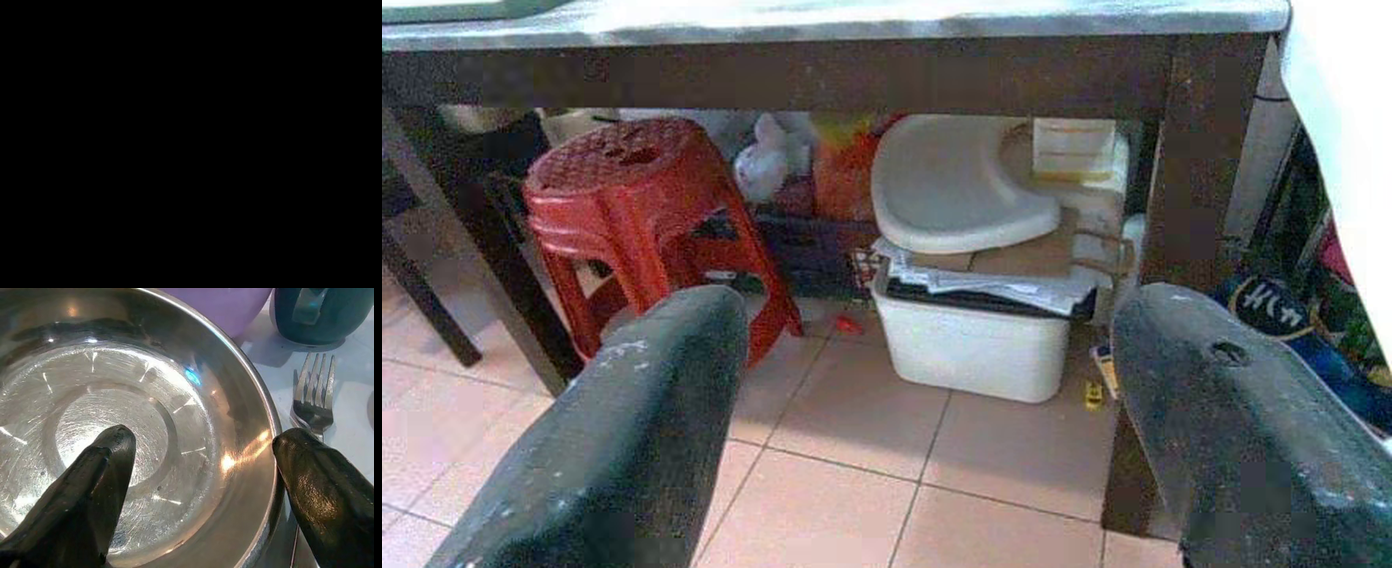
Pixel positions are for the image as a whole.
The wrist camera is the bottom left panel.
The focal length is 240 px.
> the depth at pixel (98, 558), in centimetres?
About 6.9 centimetres
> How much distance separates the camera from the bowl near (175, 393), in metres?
About 0.144 metres
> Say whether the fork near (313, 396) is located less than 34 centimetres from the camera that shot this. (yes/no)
Yes
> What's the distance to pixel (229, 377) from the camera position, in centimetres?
About 12.8 centimetres
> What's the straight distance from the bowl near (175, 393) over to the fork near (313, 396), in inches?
About 3.3 inches
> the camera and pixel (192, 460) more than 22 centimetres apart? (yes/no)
No
